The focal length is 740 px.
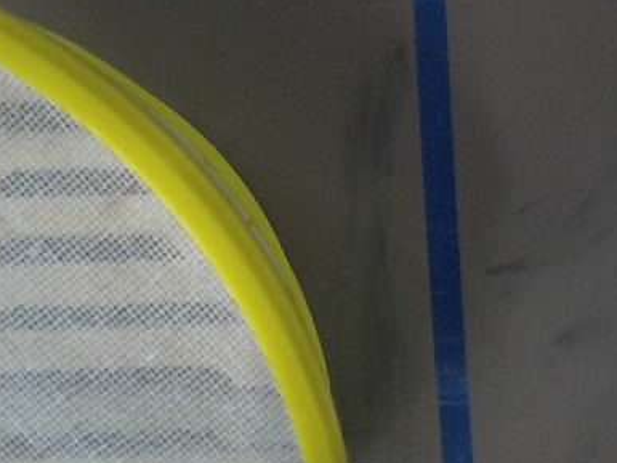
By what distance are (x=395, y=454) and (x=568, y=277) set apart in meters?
0.080

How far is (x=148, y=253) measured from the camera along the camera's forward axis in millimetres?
171

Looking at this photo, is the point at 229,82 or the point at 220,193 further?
the point at 229,82

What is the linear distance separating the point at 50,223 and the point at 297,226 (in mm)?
88

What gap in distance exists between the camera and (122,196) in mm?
168

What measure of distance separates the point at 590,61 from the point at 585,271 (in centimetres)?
6.6

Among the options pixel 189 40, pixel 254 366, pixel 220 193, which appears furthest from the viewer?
pixel 189 40

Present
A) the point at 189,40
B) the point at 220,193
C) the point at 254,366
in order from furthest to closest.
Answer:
1. the point at 189,40
2. the point at 254,366
3. the point at 220,193

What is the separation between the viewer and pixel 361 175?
0.776 feet

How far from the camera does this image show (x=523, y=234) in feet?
0.783

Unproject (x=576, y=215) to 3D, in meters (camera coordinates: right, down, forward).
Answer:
(0.085, -0.005, 0.238)

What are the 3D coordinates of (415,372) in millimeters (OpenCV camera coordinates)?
(35, 46, 242)

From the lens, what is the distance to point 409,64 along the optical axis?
23.4 cm

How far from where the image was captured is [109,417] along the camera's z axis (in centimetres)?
17.6

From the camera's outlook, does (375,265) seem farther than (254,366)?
Yes

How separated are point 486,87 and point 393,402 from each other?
105 millimetres

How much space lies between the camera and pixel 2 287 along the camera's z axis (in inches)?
6.72

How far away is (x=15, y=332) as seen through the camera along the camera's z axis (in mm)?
172

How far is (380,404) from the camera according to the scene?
0.797 ft

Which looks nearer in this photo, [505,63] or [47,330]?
[47,330]

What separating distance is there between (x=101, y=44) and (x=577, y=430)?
7.77 inches

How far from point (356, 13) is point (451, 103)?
1.60 inches

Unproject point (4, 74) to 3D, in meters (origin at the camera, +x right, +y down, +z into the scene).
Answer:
(-0.066, -0.034, 0.158)
